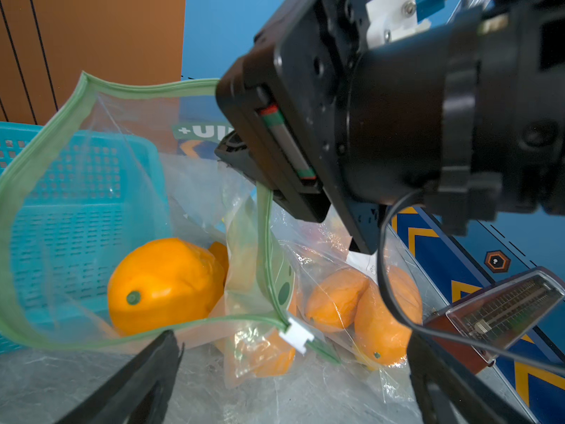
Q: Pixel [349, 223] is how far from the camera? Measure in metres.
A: 0.104m
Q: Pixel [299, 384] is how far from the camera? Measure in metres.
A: 0.307m
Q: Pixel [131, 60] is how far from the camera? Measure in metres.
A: 0.441m
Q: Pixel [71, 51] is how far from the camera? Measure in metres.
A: 0.410m
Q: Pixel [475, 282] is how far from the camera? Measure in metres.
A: 0.523m
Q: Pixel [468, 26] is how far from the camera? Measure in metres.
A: 0.060m
